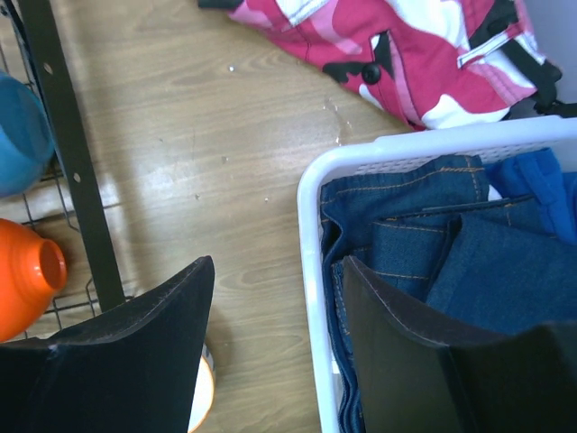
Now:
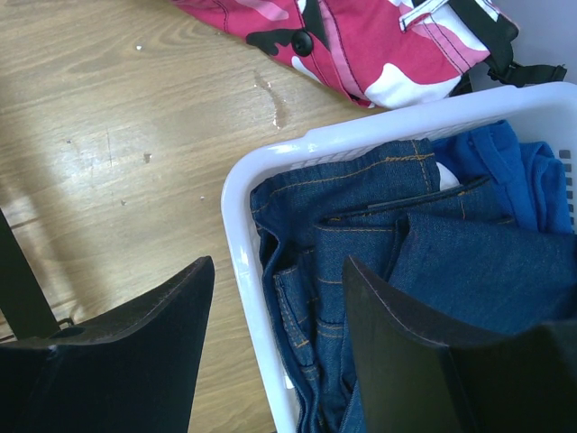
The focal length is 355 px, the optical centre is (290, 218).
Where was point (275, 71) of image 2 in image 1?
[342, 97]
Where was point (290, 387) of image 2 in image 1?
[337, 372]
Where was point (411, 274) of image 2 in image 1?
[461, 268]
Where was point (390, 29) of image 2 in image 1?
[449, 66]
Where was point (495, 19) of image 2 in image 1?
[541, 63]
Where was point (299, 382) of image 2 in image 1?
[346, 367]
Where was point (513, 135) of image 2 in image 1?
[556, 162]
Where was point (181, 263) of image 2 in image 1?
[239, 258]
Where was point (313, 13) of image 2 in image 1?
[383, 50]
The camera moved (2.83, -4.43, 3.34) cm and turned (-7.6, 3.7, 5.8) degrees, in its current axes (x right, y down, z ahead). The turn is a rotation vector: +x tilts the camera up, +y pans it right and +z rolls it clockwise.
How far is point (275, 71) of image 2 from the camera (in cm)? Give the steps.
In image 1: (342, 97)
Lens distortion: small
Without the rotation = (342, 97) rotated by (7.6, -3.7, -5.8) degrees = (306, 39)
Disparity in y = 39 - 71 = -32 px
Pixels from centre = 39 - 218 = -179 px
Depth = (focal length · move down - pixels from centre · move ahead) / disparity = (355 · (-4.43) - (-179) · 3.34) / (-32) = (-1572.65 - (-597.86)) / (-32) = -974.79 / (-32) = 30.5 cm
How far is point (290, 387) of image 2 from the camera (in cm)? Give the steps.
In image 1: (337, 372)
Lens distortion: small
Without the rotation = (337, 372) rotated by (7.6, -3.7, -5.8) degrees = (324, 314)
Disparity in y = 314 - 387 = -73 px
Pixels from centre = 314 - 218 = 96 px
Depth = (focal length · move down - pixels from centre · move ahead) / disparity = (355 · (-4.43) - 96 · 3.34) / (-73) = (-1572.65 - 320.64) / (-73) = -1893.29 / (-73) = 25.9 cm
